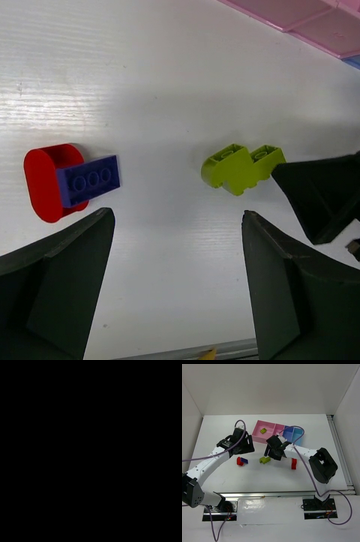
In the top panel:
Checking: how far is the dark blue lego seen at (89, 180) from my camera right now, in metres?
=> 0.252 m
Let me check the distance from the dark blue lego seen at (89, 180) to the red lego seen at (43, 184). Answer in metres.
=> 0.035 m
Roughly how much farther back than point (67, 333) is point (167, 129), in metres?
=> 0.196 m
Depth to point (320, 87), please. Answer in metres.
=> 0.317 m
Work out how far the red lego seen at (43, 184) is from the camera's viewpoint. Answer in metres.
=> 0.241 m
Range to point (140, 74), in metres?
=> 0.275 m
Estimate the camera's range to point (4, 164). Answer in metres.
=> 0.266 m
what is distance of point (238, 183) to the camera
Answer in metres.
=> 0.287 m
